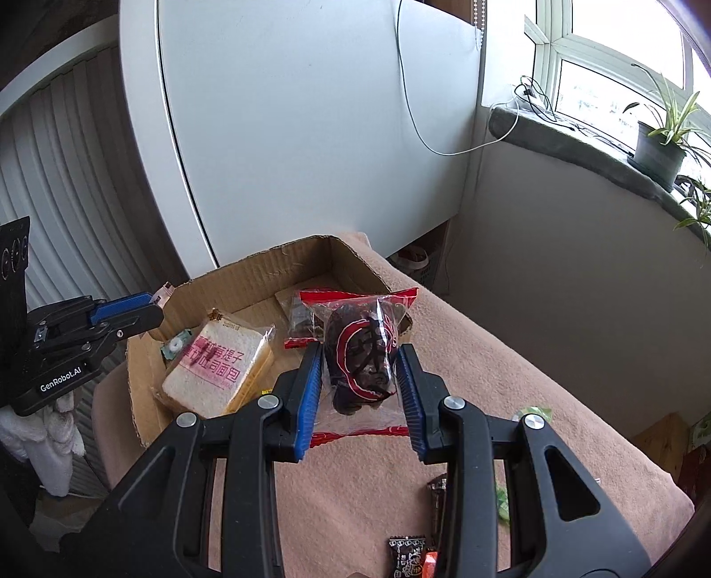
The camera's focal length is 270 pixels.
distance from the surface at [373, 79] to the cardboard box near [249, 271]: 31.8 cm.
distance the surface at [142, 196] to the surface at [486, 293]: 86.3 cm.
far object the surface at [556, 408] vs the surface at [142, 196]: The surface at [142, 196].
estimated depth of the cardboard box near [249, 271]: 29.9 cm.
